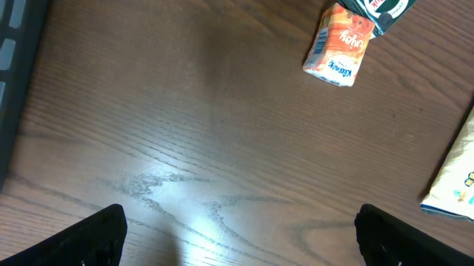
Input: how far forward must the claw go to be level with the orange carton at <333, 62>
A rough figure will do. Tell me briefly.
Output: Estimated 19 cm.
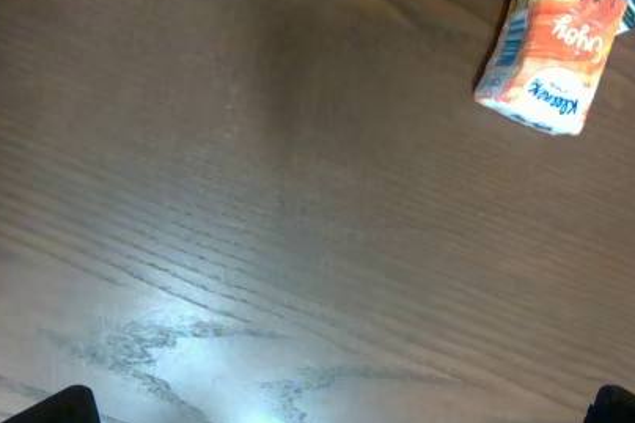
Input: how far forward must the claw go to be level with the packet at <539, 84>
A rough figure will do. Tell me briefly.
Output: Estimated 19 cm.
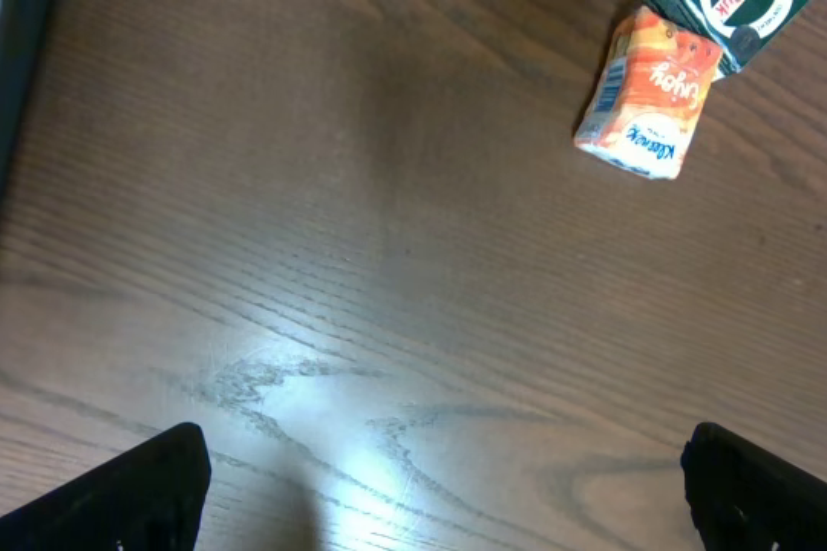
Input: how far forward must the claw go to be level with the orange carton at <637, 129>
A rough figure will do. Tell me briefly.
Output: Estimated 19 cm.
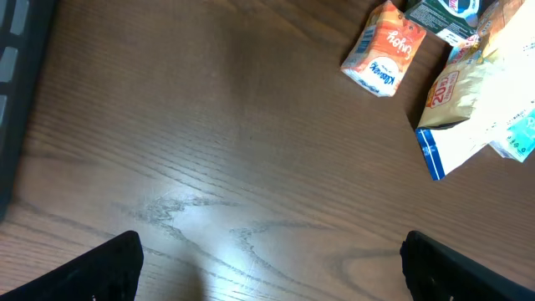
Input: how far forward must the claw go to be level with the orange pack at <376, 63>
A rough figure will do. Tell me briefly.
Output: Estimated 19 cm.
